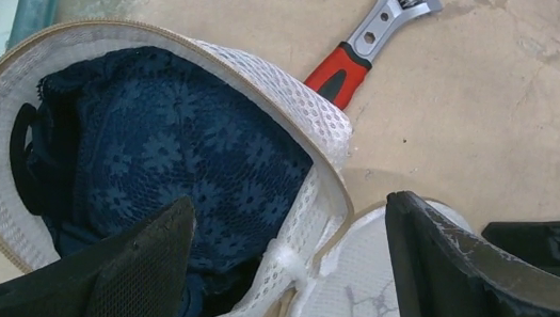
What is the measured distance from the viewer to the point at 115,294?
0.305 ft

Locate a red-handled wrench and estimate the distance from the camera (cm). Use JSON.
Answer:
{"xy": [376, 24], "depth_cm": 32.9}

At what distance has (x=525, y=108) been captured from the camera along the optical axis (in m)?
0.362

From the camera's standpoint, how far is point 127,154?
0.204m

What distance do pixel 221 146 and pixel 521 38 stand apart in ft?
0.966

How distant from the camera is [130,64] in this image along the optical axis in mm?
202

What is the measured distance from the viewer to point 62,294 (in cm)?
7.8

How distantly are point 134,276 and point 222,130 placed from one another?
110 millimetres

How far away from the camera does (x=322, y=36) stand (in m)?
0.331

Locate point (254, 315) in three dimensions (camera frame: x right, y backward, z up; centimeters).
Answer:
(-1.1, -22.0, -7.2)

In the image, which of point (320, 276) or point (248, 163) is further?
point (320, 276)

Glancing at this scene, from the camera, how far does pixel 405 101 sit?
341mm

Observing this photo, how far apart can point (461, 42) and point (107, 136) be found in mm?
279

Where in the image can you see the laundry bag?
[294,112]

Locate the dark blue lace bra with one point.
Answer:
(173, 153)

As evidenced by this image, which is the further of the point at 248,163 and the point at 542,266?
the point at 542,266

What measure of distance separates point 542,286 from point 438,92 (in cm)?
29.1

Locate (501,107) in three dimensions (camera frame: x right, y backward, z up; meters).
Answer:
(0.182, -0.358, 0.042)

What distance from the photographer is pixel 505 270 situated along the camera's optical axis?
0.282ft

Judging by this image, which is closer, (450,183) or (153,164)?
(153,164)
